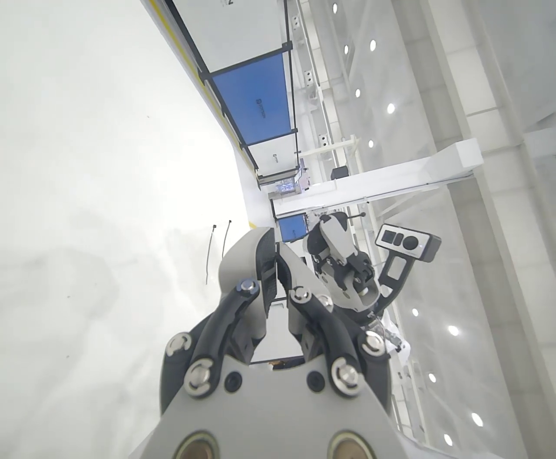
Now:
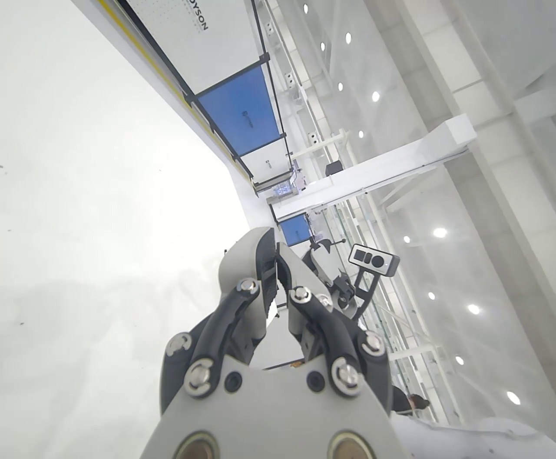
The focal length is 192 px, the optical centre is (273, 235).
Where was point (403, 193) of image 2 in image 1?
[403, 208]
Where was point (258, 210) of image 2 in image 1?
[259, 203]
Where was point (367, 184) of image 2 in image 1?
[369, 193]
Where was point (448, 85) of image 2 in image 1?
[464, 108]
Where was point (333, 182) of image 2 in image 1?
[337, 186]
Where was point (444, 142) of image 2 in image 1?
[451, 164]
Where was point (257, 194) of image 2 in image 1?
[260, 186]
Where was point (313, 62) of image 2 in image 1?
[334, 63]
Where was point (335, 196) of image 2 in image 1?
[337, 201]
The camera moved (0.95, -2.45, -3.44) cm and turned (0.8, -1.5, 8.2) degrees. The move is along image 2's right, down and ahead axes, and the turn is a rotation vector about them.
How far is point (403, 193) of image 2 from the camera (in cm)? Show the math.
In image 1: (403, 208)
Lens distortion: small
Corrected for the turn = (403, 208) rotated by (-0.8, 1.5, -8.2) degrees = (405, 191)
Parallax in x = 405 − 403 = 2 px, too small to triangulate
Depth by eye ≈ 394.7 cm
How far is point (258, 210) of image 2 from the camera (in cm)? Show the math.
In image 1: (259, 203)
Lens distortion: small
Corrected for the turn = (259, 203) rotated by (-0.8, 1.5, -8.2) degrees = (260, 208)
Parallax in x = 260 − 258 = 2 px, too small to triangulate
Depth by eye ≈ 297.8 cm
